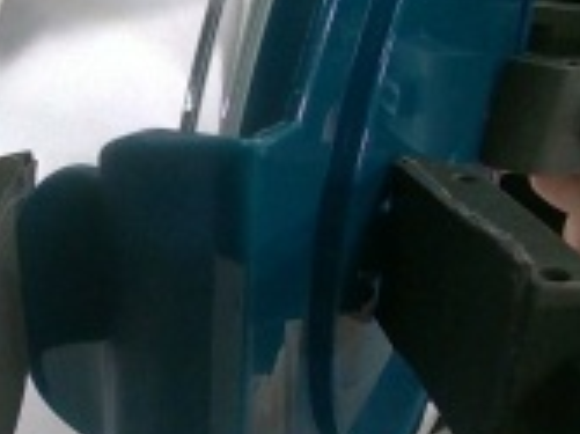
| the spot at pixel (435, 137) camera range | 138 mm |
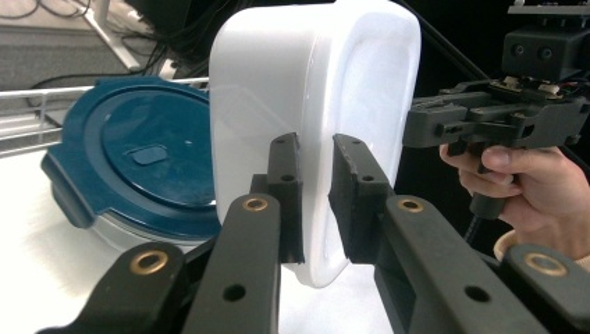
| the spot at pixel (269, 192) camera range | 83 mm |
